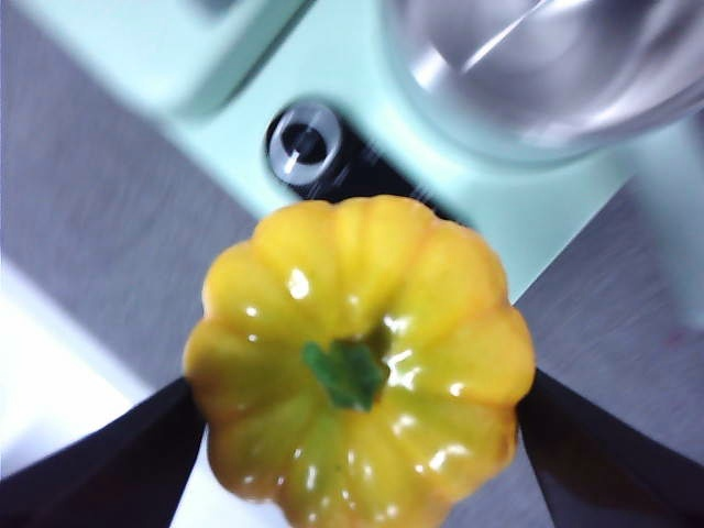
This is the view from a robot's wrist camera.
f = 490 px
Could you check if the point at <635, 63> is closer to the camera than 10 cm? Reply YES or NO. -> NO
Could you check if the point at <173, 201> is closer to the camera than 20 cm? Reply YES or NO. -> NO
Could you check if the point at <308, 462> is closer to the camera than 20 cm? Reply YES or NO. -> YES
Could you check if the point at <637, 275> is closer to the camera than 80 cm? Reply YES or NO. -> YES
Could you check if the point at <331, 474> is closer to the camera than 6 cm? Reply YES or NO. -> NO
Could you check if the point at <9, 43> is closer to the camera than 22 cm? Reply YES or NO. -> NO
